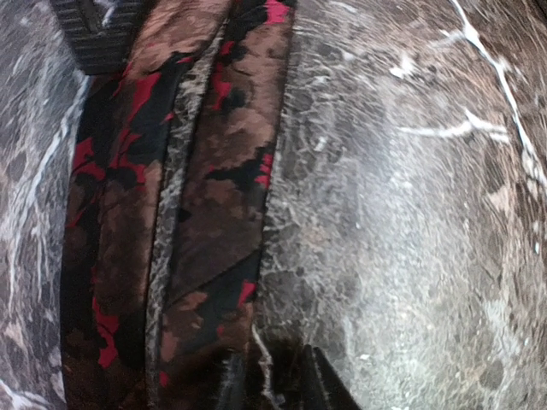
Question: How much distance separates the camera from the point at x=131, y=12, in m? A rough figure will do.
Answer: 0.08 m

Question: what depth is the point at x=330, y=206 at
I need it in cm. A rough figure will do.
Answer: 11 cm

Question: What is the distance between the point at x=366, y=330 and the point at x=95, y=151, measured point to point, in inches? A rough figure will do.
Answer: 5 in

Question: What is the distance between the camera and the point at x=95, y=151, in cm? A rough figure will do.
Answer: 11 cm

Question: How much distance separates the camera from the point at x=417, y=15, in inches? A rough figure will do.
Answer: 5 in

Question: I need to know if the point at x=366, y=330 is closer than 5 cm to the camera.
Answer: No

